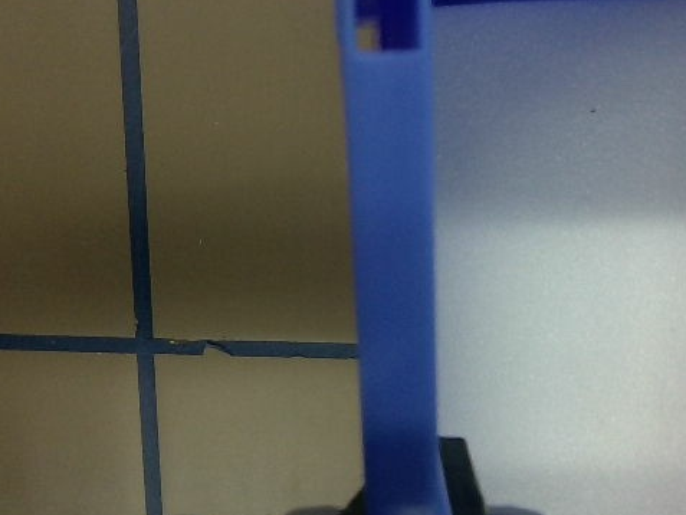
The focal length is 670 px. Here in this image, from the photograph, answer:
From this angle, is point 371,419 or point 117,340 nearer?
point 371,419

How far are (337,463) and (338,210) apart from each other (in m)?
0.16

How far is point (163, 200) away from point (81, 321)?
89 millimetres

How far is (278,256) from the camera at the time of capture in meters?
0.39

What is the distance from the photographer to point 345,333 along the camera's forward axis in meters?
0.40

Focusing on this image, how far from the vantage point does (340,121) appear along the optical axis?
365mm

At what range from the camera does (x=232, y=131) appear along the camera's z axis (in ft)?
1.21

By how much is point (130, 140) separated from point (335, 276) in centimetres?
13.7

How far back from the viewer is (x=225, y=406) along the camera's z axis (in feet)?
1.35

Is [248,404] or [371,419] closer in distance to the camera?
[371,419]

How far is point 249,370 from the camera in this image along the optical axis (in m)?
0.41

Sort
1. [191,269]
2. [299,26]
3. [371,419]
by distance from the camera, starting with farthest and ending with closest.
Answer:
1. [191,269]
2. [299,26]
3. [371,419]

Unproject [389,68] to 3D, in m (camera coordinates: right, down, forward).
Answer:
(0.006, -0.025, 0.085)

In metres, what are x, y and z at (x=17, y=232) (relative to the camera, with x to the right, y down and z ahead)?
(-0.184, -0.014, 0.385)

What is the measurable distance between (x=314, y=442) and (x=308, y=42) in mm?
238

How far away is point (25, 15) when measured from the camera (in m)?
0.35

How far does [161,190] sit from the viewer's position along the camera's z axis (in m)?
0.38

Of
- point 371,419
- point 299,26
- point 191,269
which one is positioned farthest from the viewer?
point 191,269

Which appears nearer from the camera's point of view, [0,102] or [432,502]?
[432,502]

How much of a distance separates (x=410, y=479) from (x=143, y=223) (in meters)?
0.31

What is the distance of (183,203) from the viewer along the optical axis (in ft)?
1.24

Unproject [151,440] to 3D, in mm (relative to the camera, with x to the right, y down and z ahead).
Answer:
(-117, 113, 419)

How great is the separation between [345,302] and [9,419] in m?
0.22
